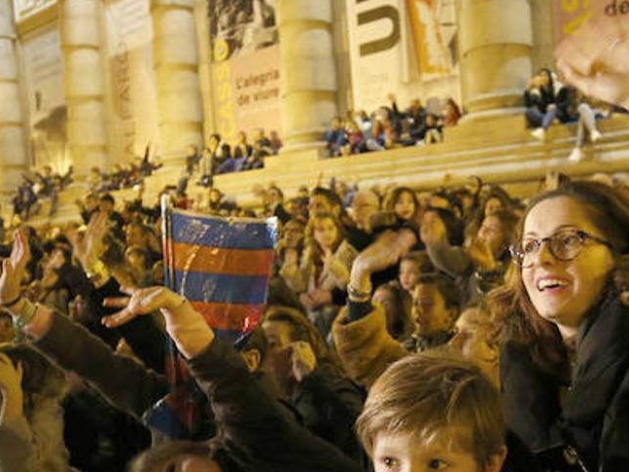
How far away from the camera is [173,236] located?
2.77 metres

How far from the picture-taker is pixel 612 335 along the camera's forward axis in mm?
1416

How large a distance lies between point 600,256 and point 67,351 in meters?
2.08

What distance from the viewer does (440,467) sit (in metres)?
1.41

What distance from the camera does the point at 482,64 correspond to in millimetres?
13026

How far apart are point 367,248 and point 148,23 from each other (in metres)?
20.1

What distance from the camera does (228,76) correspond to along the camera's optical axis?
20532 millimetres

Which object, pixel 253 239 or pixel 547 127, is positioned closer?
pixel 253 239

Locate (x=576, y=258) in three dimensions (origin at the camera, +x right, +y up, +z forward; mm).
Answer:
(555, -47, 1480)

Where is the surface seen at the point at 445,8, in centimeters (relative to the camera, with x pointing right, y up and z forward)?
(275, 470, 1494)

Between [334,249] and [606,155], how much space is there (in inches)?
238

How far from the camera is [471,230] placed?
17.6 ft

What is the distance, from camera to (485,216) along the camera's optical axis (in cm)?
499

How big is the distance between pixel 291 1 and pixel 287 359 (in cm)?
1478

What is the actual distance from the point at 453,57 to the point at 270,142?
202 inches

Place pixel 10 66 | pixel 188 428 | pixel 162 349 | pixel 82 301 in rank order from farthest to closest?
pixel 10 66, pixel 82 301, pixel 162 349, pixel 188 428

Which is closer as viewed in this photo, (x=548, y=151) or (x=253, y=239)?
(x=253, y=239)

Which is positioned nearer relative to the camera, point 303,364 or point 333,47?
point 303,364

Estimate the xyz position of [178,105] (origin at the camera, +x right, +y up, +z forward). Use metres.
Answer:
(-3.76, 3.67, 21.14)

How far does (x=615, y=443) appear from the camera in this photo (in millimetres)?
1391

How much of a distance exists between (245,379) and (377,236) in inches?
143

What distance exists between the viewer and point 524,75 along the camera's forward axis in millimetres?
13049

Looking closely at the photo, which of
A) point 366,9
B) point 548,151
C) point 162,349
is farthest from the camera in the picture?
point 366,9
